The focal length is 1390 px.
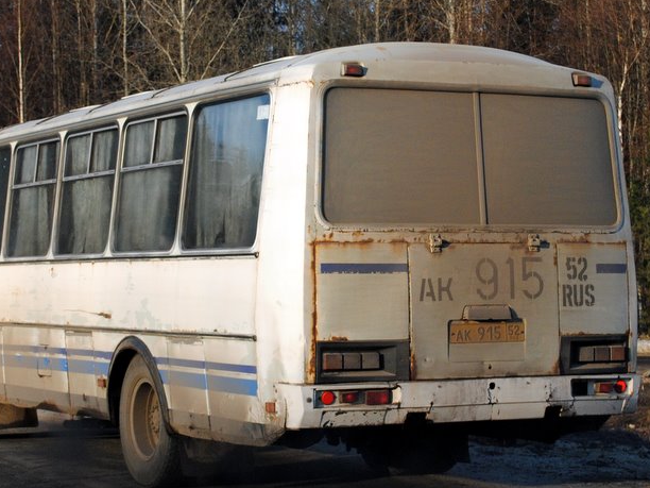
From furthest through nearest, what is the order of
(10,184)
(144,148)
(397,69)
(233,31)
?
(233,31) → (10,184) → (144,148) → (397,69)

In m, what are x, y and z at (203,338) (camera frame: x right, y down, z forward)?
(-0.85, 0.66, 9.63)

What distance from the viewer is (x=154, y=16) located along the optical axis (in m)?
43.3

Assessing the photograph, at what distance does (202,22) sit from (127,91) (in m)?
4.31

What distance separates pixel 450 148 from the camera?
9.29m

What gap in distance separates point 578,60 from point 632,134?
17.3ft

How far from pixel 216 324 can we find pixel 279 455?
3534 millimetres

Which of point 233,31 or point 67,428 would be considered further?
point 233,31

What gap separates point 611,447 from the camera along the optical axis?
12743mm

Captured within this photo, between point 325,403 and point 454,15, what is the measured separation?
111 feet

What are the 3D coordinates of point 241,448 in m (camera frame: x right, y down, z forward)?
(-0.62, 1.52, 10.27)

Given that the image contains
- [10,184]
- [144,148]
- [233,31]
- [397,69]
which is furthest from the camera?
[233,31]

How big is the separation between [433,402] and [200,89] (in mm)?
2947

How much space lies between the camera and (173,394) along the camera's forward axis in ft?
32.9

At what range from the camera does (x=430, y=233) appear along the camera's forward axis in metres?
9.03

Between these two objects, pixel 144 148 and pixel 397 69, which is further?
pixel 144 148

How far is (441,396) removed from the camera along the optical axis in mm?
8894

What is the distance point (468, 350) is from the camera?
9.04 metres

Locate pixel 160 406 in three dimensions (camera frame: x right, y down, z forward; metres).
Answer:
(-1.21, 1.20, 10.17)

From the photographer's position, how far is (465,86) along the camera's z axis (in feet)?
30.8

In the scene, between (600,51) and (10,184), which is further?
(600,51)

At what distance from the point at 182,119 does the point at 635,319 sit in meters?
3.59

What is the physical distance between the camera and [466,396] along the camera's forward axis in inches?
354
